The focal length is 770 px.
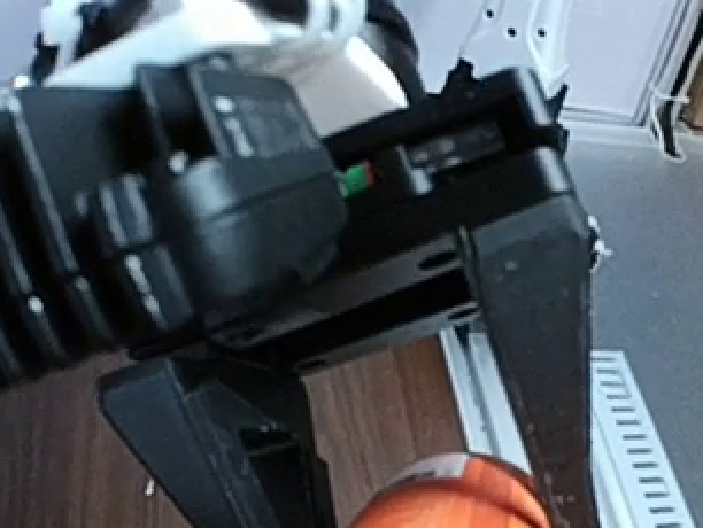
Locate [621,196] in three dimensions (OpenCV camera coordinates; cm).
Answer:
(24.3, -6.3, 66.9)

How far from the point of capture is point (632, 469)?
1.446 ft

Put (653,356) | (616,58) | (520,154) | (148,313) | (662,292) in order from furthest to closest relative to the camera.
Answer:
(616,58), (662,292), (653,356), (520,154), (148,313)

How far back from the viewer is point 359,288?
0.138 meters

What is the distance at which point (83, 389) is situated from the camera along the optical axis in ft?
1.455

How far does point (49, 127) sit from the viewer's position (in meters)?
0.061

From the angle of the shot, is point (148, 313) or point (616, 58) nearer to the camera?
point (148, 313)

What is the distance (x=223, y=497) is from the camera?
141 mm

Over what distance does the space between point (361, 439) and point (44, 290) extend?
1.291 feet

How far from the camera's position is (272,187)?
70mm

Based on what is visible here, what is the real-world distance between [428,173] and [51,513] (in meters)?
0.336

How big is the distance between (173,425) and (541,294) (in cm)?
7.2

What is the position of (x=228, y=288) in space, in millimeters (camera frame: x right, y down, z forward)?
(-10, 2, 63)

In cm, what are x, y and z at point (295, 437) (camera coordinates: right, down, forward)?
(-1.4, 4.1, 18.0)

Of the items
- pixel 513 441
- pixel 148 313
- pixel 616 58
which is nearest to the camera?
pixel 148 313

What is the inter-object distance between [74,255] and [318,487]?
5.16 inches

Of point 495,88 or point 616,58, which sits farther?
point 616,58

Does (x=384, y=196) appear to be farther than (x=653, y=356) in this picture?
No

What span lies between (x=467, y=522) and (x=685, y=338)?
0.477 m

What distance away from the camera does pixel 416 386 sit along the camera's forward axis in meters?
0.476

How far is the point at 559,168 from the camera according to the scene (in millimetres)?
128

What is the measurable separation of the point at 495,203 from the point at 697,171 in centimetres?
68.8

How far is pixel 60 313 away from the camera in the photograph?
0.205 feet
